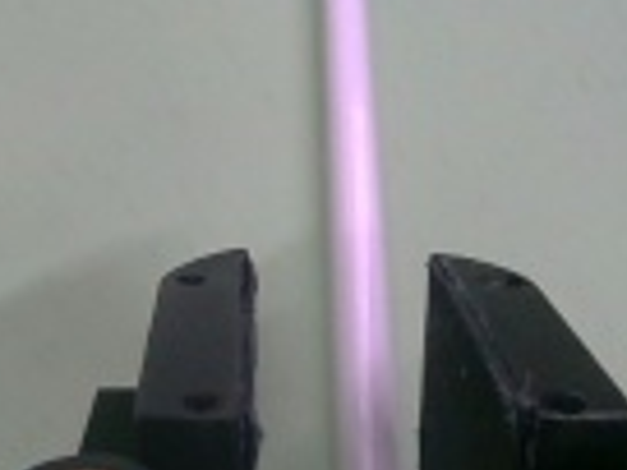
<question>Is point (209,278) out past 4.8 centimeters from the camera? Reply YES or NO.</question>
<answer>YES</answer>
<question>Is point (504,421) out past 17 centimeters from the camera? Reply YES or NO.</question>
<answer>NO</answer>
<question>Is point (163,228) out past 19 centimeters from the camera? Reply YES or NO.</question>
<answer>NO</answer>
<question>Is point (555,76) out past 20 centimeters from the camera? Reply YES or NO.</question>
<answer>NO</answer>
<question>Is point (398,34) out past 7 centimeters from the camera? Reply YES or NO.</question>
<answer>YES</answer>
<question>Is point (57,283) out past 7 centimeters from the camera? Reply YES or NO.</question>
<answer>YES</answer>
